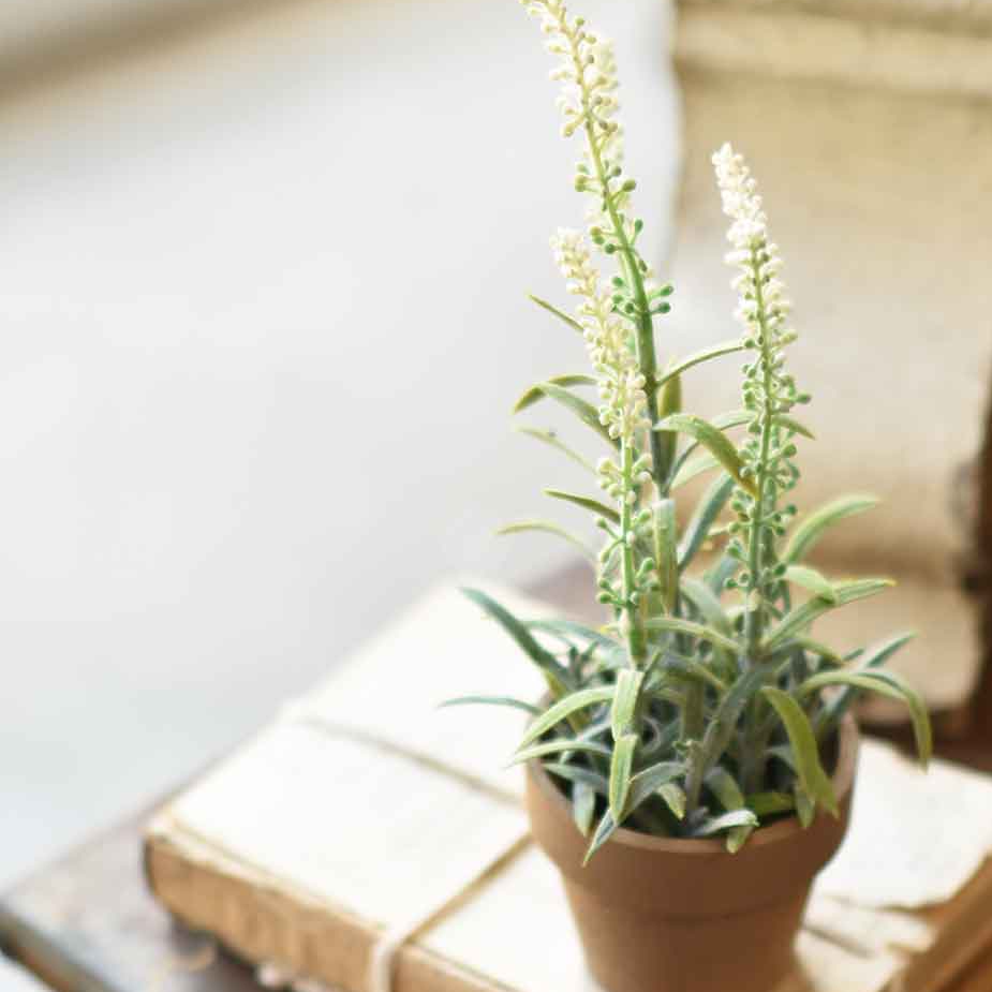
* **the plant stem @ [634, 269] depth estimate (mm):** 776
